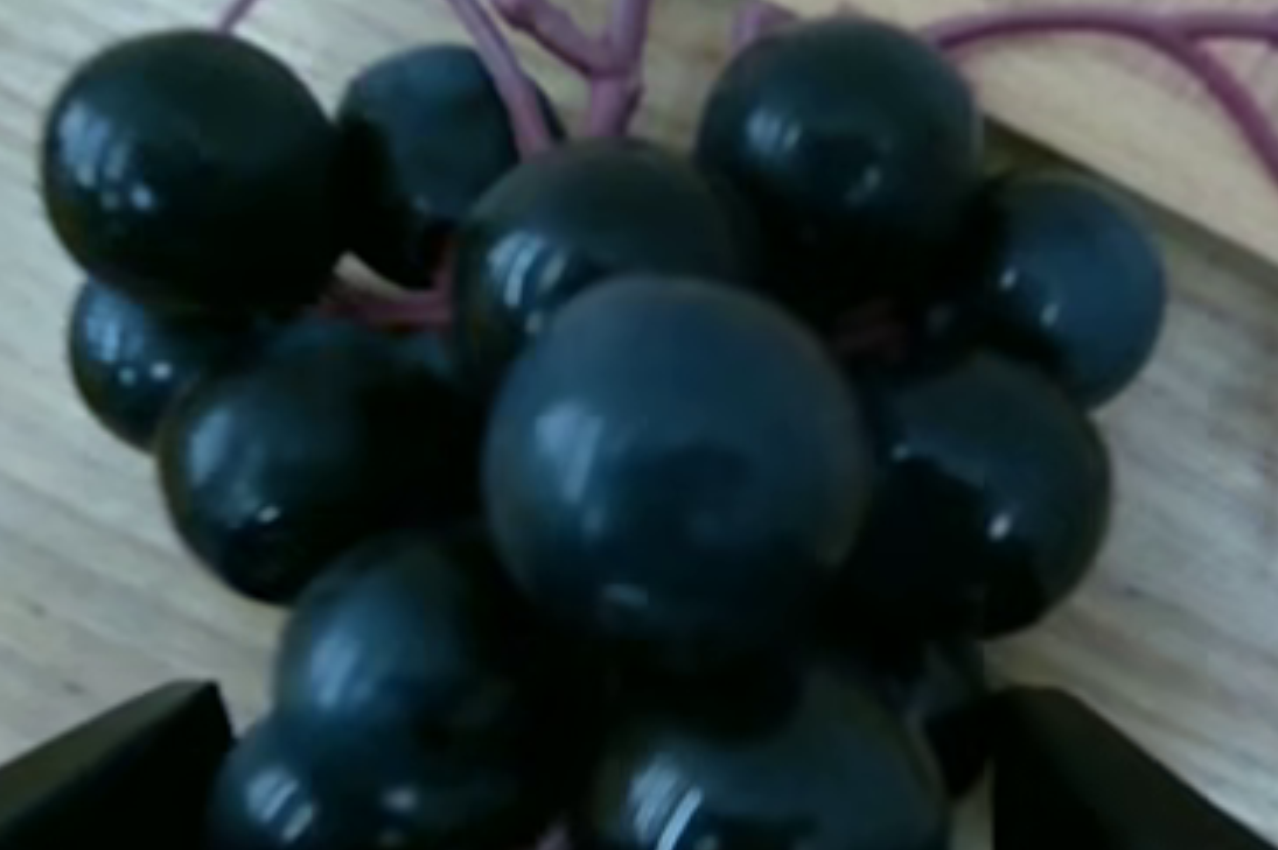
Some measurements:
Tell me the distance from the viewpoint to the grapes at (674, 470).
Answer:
From where the picture was taken, the grapes at (674, 470) is about 6.8 centimeters away.
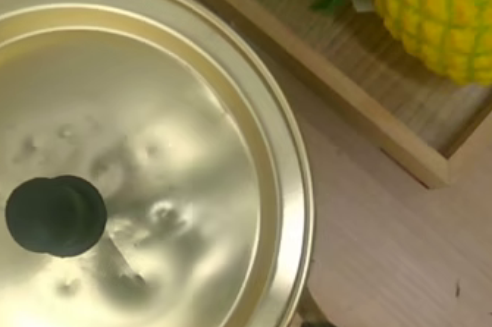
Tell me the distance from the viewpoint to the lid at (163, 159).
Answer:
From where the picture was taken, the lid at (163, 159) is about 19.9 centimeters away.
